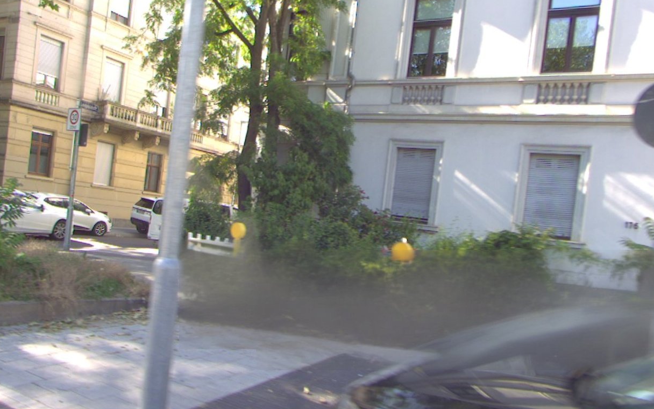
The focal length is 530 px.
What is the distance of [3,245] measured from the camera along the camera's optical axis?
6241mm

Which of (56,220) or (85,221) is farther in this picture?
(85,221)

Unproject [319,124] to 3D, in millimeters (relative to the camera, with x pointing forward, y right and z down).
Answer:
(12202, -185, -1743)

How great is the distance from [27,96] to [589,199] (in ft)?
72.8

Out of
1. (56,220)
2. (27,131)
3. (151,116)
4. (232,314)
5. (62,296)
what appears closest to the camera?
(62,296)

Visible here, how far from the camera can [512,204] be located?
1227cm

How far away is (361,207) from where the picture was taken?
39.2ft

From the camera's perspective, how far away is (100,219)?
2195 cm

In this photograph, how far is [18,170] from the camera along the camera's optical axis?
74.4 feet

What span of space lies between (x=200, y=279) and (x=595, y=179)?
8.66 m

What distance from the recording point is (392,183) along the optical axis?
13.7m

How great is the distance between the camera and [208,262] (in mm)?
7301

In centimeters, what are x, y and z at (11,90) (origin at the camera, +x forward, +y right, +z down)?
(2242, -1347, -466)

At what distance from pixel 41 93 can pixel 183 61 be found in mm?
23904

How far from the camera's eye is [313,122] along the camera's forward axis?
1222 cm

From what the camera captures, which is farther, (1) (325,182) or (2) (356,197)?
(1) (325,182)

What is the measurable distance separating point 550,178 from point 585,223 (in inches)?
47.9

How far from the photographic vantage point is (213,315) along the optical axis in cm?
755

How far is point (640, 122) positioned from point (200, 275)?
5.49 m

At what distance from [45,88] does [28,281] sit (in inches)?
811

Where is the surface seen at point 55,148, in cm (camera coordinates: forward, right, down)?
(2402, -1245, -247)

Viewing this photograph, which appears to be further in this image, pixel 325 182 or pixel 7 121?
pixel 7 121

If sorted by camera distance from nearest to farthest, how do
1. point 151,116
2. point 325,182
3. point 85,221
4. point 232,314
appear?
point 232,314 → point 325,182 → point 85,221 → point 151,116
